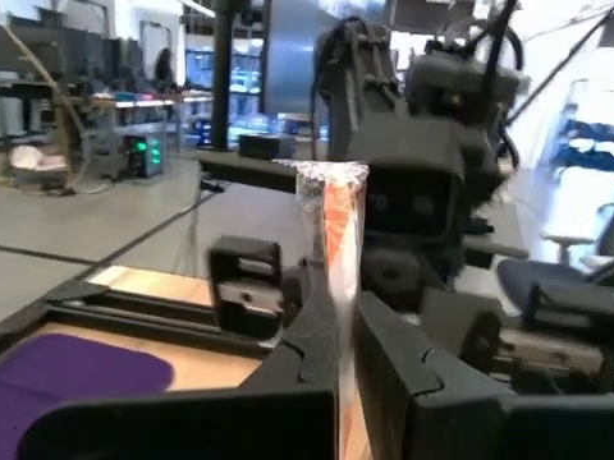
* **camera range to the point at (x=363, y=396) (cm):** 8.9
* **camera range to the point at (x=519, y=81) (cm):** 23.5
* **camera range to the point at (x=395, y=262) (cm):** 19.0
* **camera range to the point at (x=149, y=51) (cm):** 475.6
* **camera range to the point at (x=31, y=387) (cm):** 41.5
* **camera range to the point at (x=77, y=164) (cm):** 412.9
